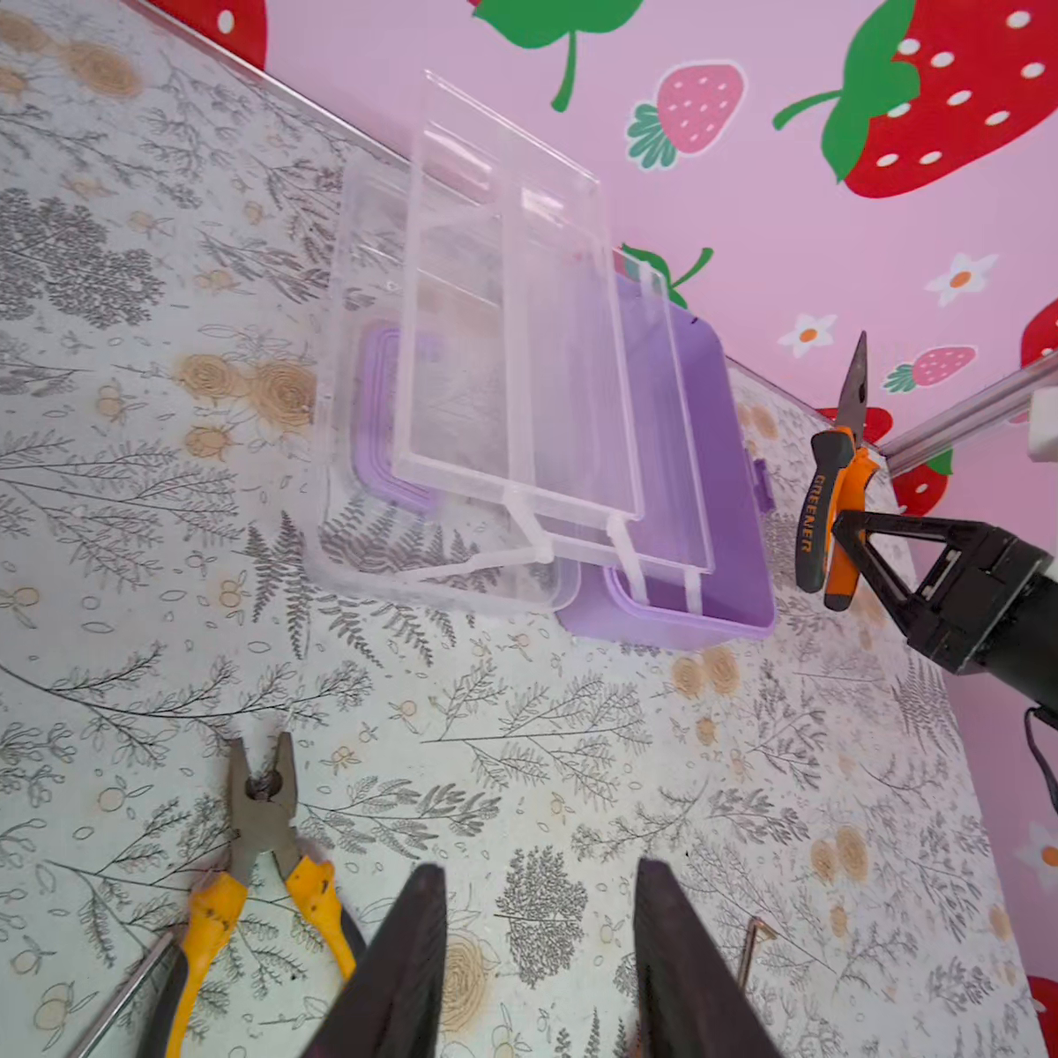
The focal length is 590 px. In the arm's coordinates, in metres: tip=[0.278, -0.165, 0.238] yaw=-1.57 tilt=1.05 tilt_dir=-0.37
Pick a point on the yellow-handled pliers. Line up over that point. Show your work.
Yellow-handled pliers: pixel (260, 799)
Where the gripper would land: (260, 893)
Gap right in the image: about -0.009 m
Gap up in the image: about 0.036 m
Image right, in the arm's axes = (cos(yaw), sin(yaw)) = (cos(-1.57), sin(-1.57)) = (0.001, -1.000)
Image up, in the arm's axes = (-sin(yaw), cos(yaw)) = (1.000, 0.001)
Move = gap right * image right + gap up * image up = -0.009 * (0.001, -1.000) + 0.036 * (1.000, 0.001) = (0.036, 0.009) m
Goal = tip + move = (0.278, -0.165) + (0.036, 0.009) = (0.314, -0.156) m
Length of the move = sqrt(0.036^2 + 0.009^2) = 0.037 m
Lined up before moving (within 0.02 m)? 0.037 >= 0.02, so no
